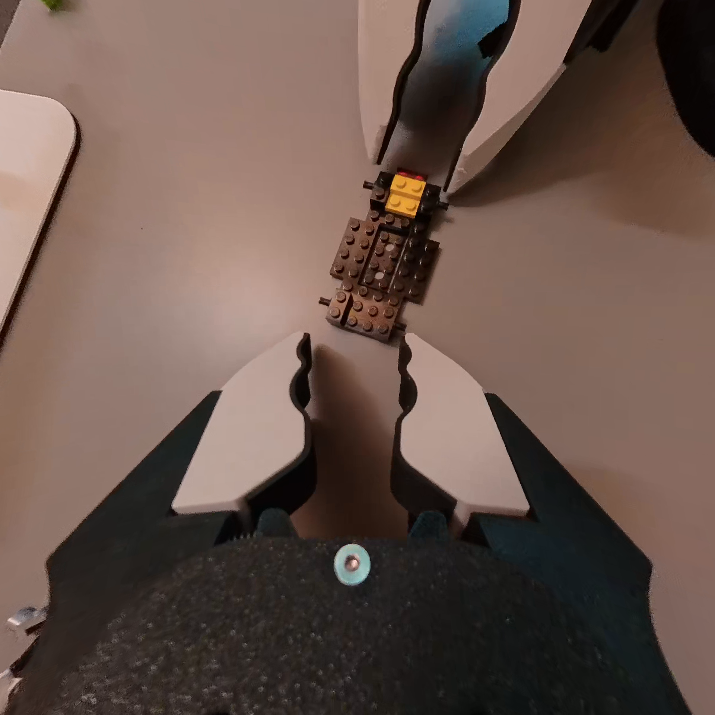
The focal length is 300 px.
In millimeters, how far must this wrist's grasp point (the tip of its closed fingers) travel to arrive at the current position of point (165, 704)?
121

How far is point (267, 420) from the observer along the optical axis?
81 mm

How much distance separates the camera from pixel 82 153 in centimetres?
18.1

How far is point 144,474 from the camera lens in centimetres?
6.6

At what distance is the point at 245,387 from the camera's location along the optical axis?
0.092 metres

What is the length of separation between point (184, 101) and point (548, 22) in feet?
0.623

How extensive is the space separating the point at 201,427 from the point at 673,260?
8.37 inches

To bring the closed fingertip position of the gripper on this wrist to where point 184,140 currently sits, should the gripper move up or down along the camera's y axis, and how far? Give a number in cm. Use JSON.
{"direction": "up", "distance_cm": 11.8}

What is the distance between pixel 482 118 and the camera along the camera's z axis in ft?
0.403

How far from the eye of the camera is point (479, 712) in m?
0.036

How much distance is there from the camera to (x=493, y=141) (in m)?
0.128

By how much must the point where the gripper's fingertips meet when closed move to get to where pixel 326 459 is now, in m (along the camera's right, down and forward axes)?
(-0.014, 0.059, 0.002)

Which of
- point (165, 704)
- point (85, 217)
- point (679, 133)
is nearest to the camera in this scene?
point (165, 704)

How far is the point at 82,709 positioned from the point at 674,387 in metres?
0.205

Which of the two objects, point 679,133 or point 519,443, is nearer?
point 519,443

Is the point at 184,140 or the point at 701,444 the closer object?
the point at 701,444

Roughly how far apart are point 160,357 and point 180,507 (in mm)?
125

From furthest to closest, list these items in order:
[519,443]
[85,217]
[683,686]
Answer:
[85,217] → [683,686] → [519,443]

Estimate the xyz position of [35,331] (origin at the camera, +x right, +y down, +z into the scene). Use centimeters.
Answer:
(-18.0, -1.5, 16.8)

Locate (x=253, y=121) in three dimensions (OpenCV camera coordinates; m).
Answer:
(-0.060, -0.137, 0.174)

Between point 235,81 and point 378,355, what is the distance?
185mm

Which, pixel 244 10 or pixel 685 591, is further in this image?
pixel 244 10

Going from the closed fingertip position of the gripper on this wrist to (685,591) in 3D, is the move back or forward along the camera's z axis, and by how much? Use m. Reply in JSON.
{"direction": "back", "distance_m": 0.018}

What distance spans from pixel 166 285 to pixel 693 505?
0.273 meters

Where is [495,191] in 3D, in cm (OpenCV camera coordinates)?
(7.1, -8.6, 15.6)

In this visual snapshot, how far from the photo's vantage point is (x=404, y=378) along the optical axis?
0.102 meters

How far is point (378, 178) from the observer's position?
152mm
